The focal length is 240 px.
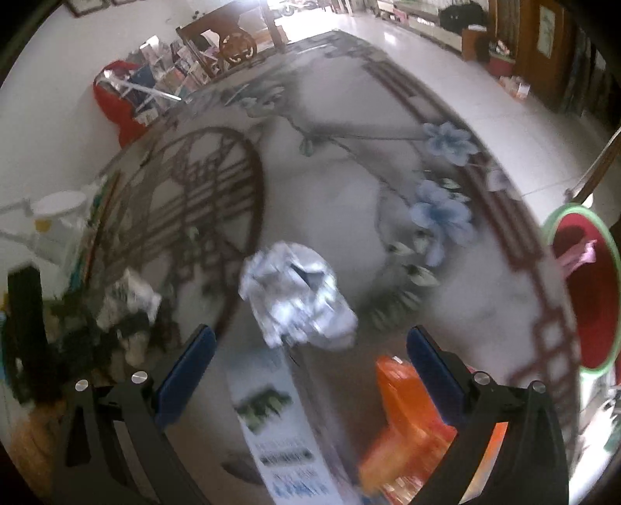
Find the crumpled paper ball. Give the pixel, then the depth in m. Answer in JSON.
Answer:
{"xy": [299, 295], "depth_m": 0.132}

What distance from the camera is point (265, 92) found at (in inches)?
12.24

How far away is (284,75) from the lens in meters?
0.319

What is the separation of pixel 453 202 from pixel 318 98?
0.219m

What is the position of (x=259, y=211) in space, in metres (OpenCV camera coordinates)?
(-0.049, -0.047, 0.221)

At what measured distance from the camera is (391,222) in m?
0.179

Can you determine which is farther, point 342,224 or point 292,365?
point 342,224

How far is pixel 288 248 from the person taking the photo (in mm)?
147

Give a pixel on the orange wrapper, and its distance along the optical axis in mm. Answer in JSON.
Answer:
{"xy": [411, 420], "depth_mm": 99}

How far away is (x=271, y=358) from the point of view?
0.134 metres

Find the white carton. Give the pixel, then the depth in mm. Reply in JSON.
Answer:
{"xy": [287, 435], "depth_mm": 114}

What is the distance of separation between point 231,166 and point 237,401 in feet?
0.812

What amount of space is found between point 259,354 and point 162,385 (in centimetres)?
7.9

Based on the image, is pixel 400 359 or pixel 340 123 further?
pixel 340 123

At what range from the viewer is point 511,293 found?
0.130m

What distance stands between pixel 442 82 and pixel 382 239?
0.267m

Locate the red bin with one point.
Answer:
[594,295]

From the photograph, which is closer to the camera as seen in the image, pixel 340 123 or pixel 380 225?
pixel 380 225

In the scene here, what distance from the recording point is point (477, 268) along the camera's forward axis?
146 mm

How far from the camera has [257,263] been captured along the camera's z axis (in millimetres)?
148

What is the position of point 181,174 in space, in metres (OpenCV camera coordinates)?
(-0.189, -0.128, 0.295)
